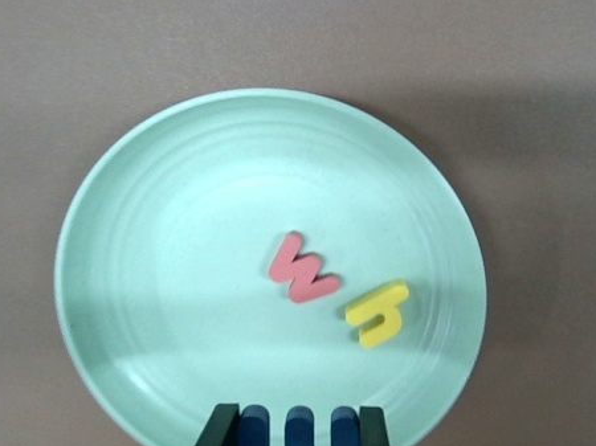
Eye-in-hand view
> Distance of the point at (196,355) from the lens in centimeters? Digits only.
27.1
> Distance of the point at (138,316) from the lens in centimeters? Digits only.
26.5
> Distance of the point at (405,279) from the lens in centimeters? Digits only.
24.9
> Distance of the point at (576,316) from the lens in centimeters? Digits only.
25.1
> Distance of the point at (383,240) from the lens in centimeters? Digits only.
24.5
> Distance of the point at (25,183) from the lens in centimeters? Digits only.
26.1
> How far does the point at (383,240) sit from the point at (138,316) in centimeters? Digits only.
13.0
